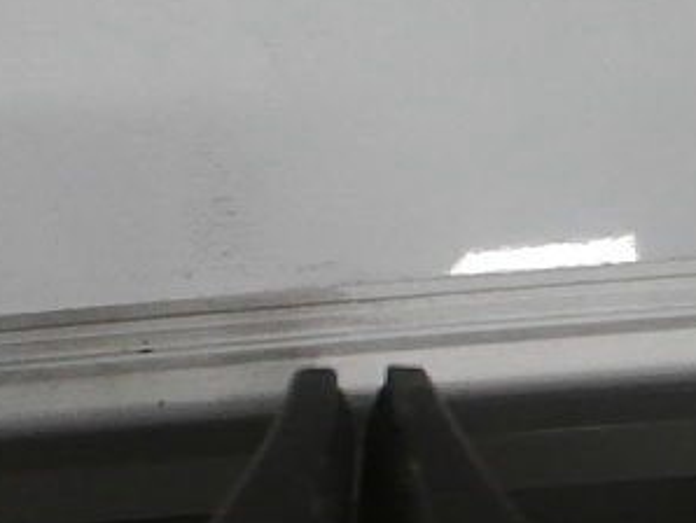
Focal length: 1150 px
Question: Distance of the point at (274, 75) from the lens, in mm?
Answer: 184 millimetres

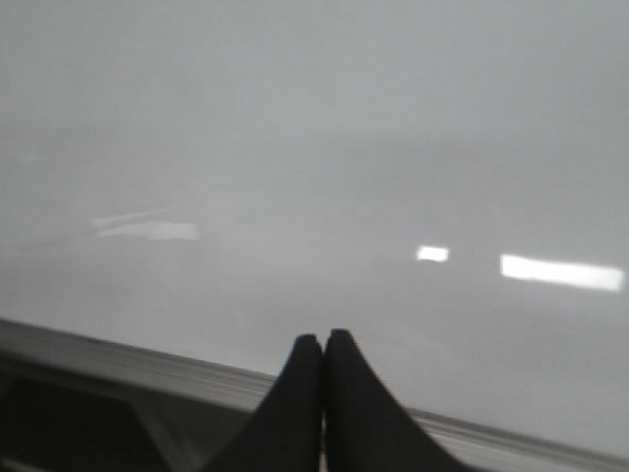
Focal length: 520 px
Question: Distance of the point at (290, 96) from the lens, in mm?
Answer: 249 millimetres

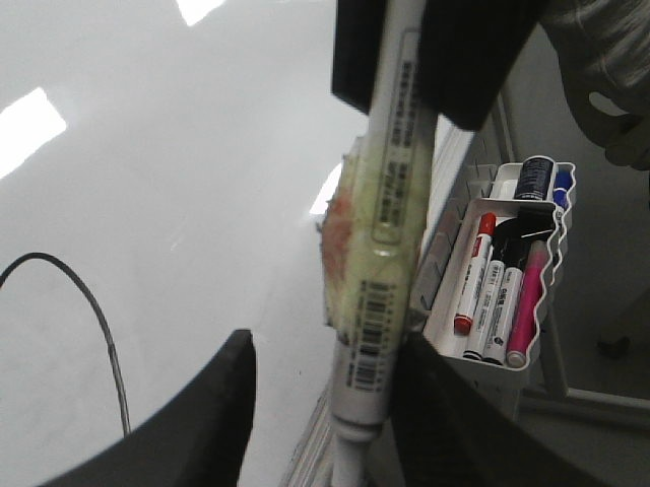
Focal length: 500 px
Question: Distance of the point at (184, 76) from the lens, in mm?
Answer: 290 millimetres

